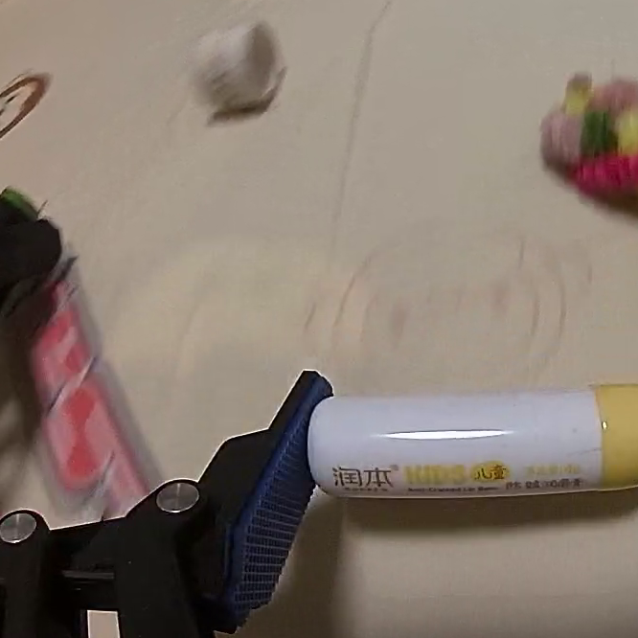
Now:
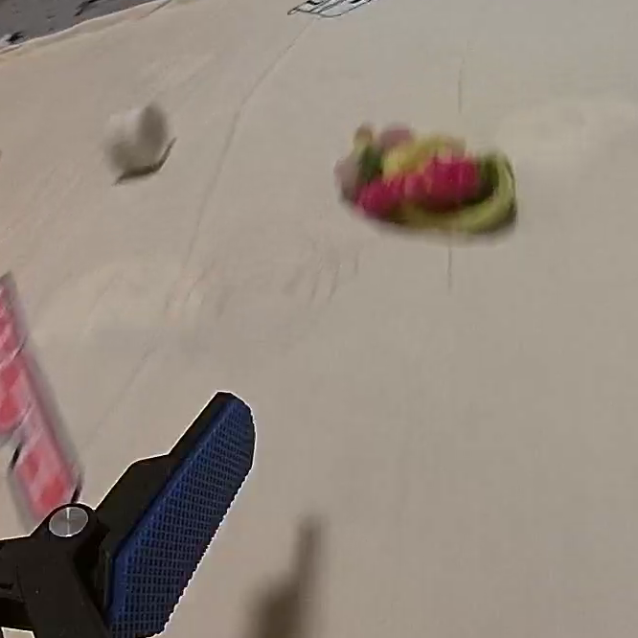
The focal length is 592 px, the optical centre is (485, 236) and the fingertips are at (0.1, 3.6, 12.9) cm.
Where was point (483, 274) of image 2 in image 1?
out of view
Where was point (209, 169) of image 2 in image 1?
[342, 112]
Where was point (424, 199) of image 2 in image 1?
out of view
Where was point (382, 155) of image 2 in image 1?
[612, 118]
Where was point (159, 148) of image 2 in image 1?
[267, 78]
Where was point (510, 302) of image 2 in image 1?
out of view
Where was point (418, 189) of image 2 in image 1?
out of view
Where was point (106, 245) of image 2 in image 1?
[206, 215]
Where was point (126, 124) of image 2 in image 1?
[228, 47]
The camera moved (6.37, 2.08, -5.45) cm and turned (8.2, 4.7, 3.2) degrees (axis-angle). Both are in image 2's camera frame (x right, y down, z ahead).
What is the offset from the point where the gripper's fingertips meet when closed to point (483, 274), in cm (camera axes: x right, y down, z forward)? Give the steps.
Same point in image 1: out of view, so can't triangulate
Estimated depth ~ 20.5 cm
Right of the camera = (x - centre x) * depth / focal length = (483 - 485) * 20.5 / 592 = -0.1 cm
Down from the camera = (y - centre y) * depth / focal length = (274 - 236) * 20.5 / 592 = 1.3 cm
From the fingertips = (right, down, depth) - fingertips = (-0.1, 1.3, 20.5) - (0.1, 3.6, 12.9) = (-0.2, -2.3, 7.6) cm
Would the fingertips close on that exact spot? no
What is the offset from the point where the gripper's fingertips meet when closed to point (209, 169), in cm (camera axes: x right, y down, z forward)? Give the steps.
Same point in image 1: (342, 112)
Lens distortion: too large to triangulate
Estimated depth ~ 27.0 cm
Right of the camera ~ -13.7 cm
Down from the camera ~ -3.3 cm
From the fingertips = (right, down, depth) - fingertips = (-13.7, -3.3, 27.0) - (0.1, 3.6, 12.9) = (-13.8, -6.9, 14.1) cm
Would the fingertips close on that exact spot? no
